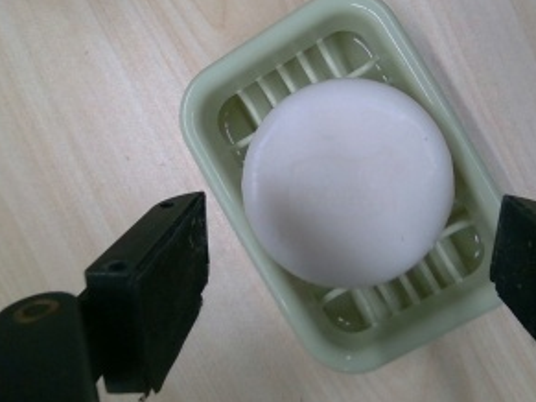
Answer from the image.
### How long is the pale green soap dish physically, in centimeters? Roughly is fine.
12 centimeters.

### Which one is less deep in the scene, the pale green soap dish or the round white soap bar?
The round white soap bar.

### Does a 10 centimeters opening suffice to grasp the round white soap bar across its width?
Yes.

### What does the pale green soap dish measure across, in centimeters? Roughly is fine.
8 centimeters.

